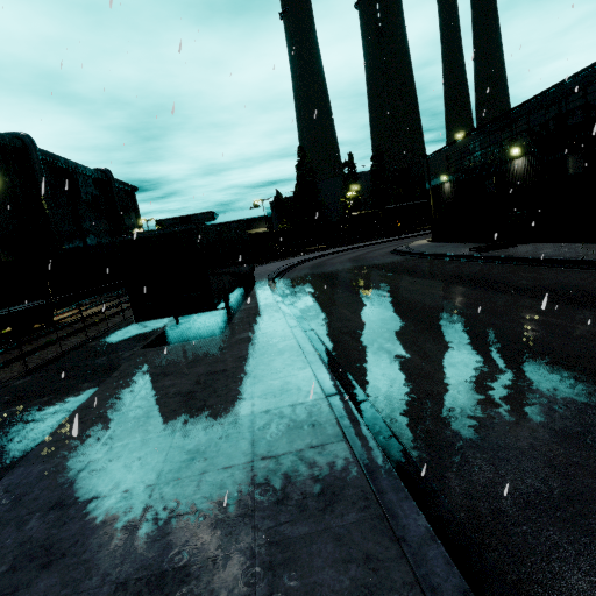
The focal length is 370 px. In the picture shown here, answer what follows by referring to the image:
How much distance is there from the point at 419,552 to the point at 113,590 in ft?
8.76

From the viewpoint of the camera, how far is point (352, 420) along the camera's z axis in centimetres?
538

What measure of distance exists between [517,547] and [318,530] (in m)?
1.77

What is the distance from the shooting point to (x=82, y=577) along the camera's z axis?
3.47m

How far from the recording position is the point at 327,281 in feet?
76.6

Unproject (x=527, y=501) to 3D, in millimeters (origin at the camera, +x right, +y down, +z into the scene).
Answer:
(2335, 2064, 3778)

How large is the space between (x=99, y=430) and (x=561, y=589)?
22.0ft

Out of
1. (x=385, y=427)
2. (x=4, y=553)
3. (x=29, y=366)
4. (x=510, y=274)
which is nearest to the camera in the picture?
(x=4, y=553)

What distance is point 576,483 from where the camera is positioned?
3.89m

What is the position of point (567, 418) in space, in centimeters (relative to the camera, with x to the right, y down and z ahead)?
(364, 163, 502)

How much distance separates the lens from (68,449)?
20.0 feet

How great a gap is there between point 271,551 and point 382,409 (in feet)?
10.6

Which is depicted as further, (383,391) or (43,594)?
(383,391)

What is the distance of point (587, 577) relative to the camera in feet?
9.64

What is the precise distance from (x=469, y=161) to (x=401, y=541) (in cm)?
2985

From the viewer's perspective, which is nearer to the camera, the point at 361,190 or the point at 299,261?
the point at 299,261

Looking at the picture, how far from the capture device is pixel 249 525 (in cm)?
375

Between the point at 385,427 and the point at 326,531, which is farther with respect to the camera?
the point at 385,427

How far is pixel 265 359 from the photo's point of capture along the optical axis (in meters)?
9.01

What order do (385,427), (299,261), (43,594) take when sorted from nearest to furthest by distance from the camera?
(43,594)
(385,427)
(299,261)

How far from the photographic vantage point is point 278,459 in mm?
4799

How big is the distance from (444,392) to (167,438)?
4.62 metres

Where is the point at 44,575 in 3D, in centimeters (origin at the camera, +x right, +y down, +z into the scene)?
(-242, 266, 358)
